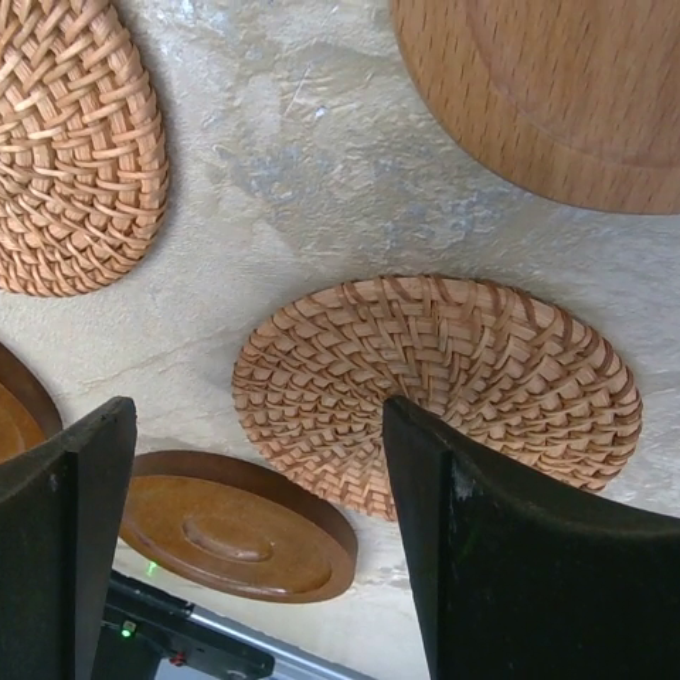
The lateral move that lines the hand up with the woven coaster seen at (495, 360) is 2 in to the right.
Measured at the fingertips, my distance to the smooth brown coaster seen at (220, 520) is 4 in.
